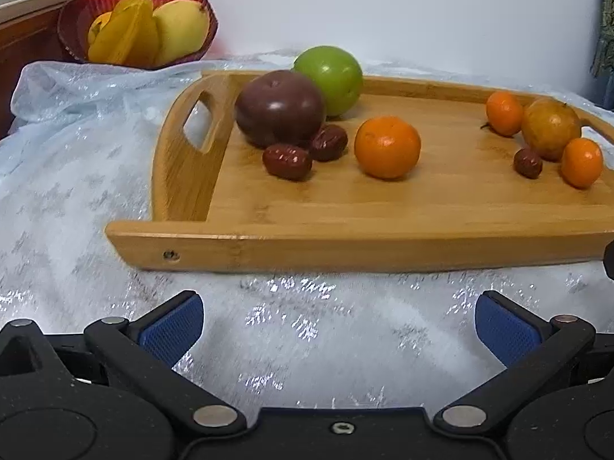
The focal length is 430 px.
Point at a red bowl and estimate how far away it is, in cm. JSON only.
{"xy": [76, 20], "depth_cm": 45.0}
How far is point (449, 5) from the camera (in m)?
0.666
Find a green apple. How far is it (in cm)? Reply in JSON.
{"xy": [328, 71], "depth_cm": 32.2}
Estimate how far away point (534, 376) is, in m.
0.069
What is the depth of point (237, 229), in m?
0.186
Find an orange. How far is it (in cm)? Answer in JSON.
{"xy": [387, 147], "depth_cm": 25.8}
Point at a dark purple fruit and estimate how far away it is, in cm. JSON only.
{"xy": [279, 108], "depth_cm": 27.5}
